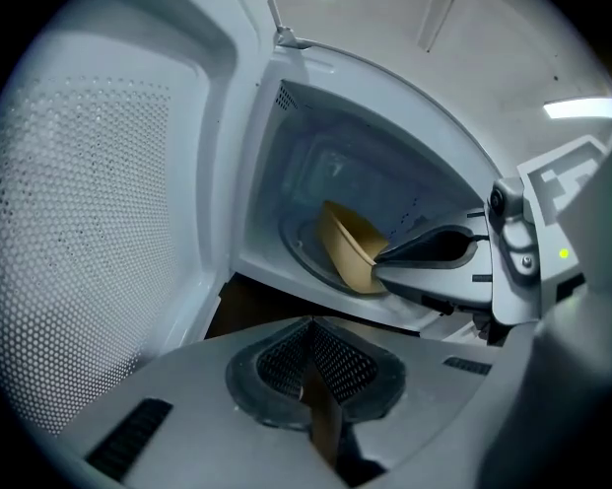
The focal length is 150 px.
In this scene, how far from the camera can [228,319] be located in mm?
152

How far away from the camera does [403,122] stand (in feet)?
0.242

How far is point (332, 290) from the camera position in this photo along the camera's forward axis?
0.595ft

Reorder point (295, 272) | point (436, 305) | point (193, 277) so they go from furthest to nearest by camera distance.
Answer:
point (295, 272) > point (193, 277) > point (436, 305)

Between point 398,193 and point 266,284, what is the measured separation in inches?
13.83

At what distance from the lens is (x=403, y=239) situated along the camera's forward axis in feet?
0.441

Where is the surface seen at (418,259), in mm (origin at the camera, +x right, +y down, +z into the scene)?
(111, 15, 125)

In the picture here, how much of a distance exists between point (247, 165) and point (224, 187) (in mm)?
28

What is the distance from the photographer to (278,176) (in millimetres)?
270

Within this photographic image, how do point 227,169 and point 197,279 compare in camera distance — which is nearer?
point 227,169

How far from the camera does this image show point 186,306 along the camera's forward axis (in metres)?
0.097

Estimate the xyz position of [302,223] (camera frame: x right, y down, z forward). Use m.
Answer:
(-0.008, -0.041, 0.285)

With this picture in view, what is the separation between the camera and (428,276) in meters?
0.088

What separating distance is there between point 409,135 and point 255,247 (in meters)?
0.190

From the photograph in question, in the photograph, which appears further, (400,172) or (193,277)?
(400,172)

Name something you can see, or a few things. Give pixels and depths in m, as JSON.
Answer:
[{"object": "round plate", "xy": [295, 250], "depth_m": 0.210}]

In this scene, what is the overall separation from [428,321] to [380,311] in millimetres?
100

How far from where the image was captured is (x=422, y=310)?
0.612 feet
